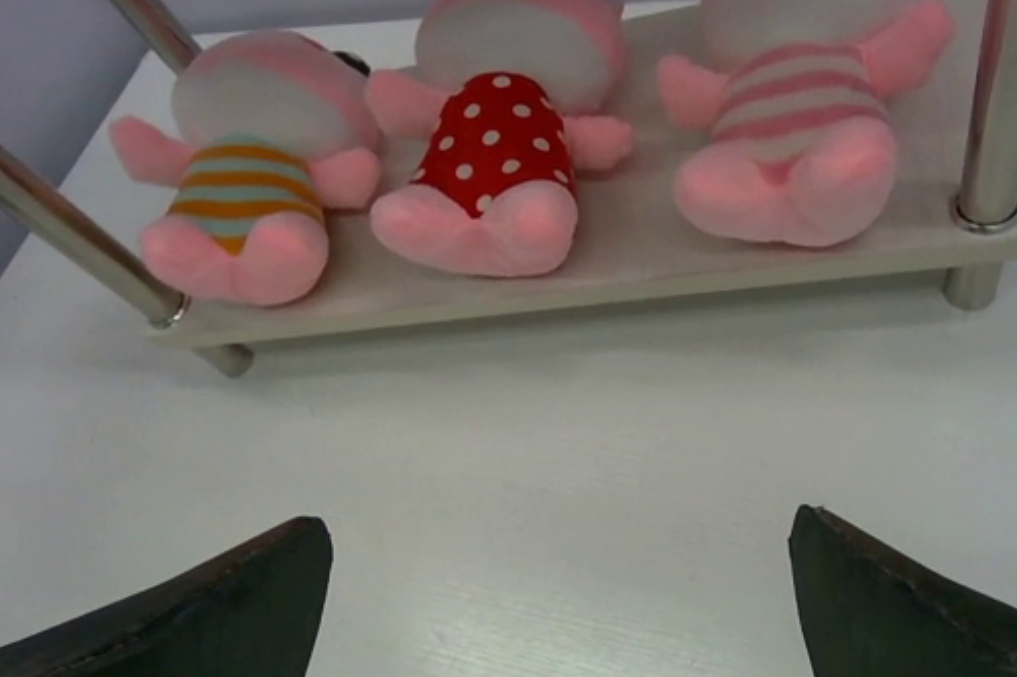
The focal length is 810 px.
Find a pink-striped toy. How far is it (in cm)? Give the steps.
Location: (822, 25)
Edge pixels: (662, 91), (906, 91)
Apparent size = 906 - 662 = 244 px
Real size ≈ 11.0 cm
Depth = focal length * real size / apparent size = 810 * 11.0 / 244 = 36.5 cm
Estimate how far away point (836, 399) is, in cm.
40.6
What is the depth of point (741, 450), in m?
0.41
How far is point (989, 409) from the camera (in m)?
0.38
